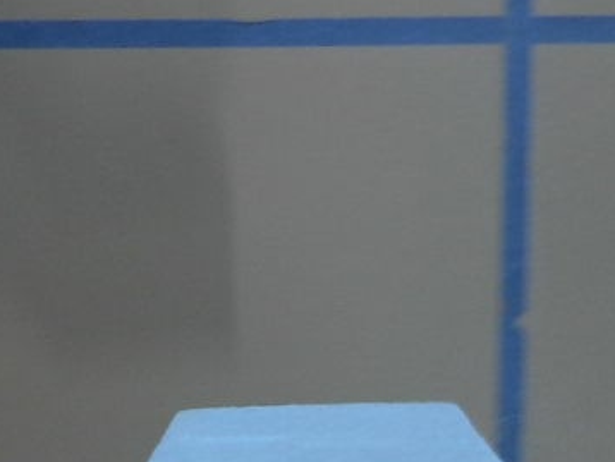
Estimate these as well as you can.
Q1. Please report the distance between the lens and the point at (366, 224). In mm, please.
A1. 286mm

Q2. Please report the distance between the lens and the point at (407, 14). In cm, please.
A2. 28.2cm

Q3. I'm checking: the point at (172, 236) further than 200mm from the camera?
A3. yes

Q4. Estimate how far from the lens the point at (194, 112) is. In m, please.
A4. 0.280m

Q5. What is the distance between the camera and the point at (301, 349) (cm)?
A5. 28.7cm

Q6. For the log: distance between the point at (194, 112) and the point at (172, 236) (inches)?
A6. 1.8in

